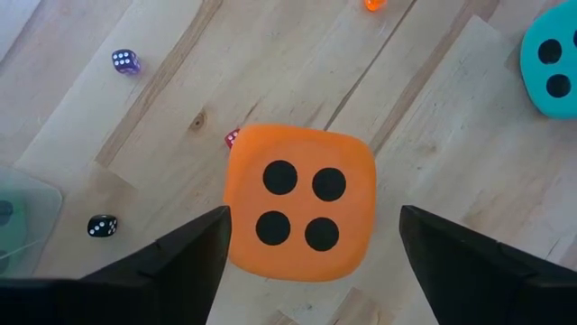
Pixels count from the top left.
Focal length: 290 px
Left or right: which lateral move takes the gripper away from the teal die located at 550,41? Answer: left
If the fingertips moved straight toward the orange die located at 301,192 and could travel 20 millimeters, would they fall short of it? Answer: Yes
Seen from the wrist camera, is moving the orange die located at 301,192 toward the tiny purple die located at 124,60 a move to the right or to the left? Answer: left
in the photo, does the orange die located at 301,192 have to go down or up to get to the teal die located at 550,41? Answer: up
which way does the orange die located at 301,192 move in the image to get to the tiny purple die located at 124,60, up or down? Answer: up
